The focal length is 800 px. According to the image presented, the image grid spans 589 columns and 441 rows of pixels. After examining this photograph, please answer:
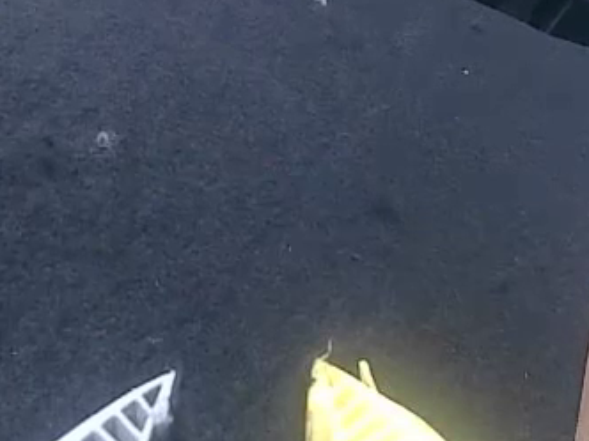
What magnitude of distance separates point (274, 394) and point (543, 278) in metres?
0.12

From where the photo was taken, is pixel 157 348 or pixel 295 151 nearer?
pixel 157 348

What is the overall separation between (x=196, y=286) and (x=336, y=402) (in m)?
0.15

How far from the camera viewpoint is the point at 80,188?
0.927 feet

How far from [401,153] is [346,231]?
5.9cm

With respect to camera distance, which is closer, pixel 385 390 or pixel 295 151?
pixel 385 390

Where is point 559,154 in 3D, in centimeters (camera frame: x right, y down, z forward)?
(11.9, -2.9, 36.7)

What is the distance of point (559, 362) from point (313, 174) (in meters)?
0.11

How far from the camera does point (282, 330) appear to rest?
0.26 metres

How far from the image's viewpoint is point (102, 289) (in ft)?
0.83

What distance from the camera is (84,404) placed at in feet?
0.73

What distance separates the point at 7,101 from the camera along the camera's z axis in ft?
1.01

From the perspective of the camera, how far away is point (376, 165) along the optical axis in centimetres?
33.0

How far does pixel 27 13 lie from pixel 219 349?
0.19 metres

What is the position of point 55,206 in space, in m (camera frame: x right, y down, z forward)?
(-0.082, -0.005, 0.274)

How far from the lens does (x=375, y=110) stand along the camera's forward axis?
1.173 feet

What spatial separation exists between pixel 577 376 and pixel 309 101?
0.16 metres

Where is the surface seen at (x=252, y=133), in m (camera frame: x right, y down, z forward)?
(-0.017, -0.035, 0.327)

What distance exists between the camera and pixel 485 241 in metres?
0.31

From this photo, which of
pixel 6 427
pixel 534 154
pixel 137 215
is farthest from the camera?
pixel 534 154

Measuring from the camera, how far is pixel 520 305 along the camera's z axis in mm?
294

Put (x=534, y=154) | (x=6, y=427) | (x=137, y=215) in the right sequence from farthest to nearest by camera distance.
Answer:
(x=534, y=154) → (x=137, y=215) → (x=6, y=427)
